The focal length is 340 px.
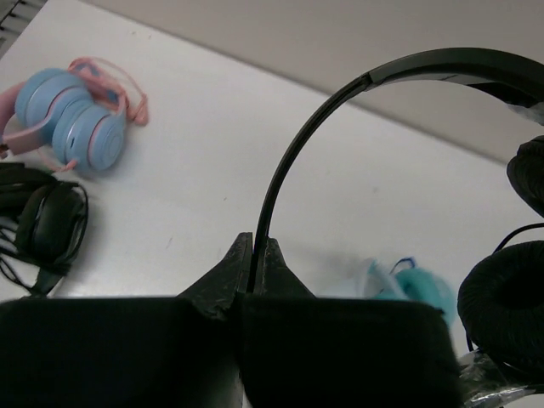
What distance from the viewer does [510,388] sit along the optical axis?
0.142 meters

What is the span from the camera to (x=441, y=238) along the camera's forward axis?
52.6 centimetres

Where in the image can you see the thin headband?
[287, 158]

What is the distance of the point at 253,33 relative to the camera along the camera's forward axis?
0.499 metres

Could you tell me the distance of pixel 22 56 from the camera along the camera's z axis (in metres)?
0.462

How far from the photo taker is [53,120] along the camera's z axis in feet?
1.226

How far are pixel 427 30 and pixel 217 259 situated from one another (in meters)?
0.399

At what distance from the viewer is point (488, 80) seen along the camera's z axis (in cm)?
11.6

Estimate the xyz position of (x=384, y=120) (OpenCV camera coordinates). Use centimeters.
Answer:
(19.7, -15.2, 58.4)

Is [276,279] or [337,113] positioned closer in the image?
[276,279]

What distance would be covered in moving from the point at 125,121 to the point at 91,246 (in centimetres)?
16.9

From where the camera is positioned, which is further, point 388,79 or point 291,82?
point 291,82

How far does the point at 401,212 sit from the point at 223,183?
28.2 cm

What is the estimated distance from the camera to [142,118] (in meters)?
0.466

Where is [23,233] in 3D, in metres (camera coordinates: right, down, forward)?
(-0.246, 0.026, 0.327)

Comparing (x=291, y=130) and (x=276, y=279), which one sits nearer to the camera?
(x=276, y=279)

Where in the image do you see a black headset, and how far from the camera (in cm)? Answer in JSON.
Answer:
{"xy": [47, 225], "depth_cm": 33.4}

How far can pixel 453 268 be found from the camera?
0.513m

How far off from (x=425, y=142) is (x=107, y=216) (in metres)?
0.524
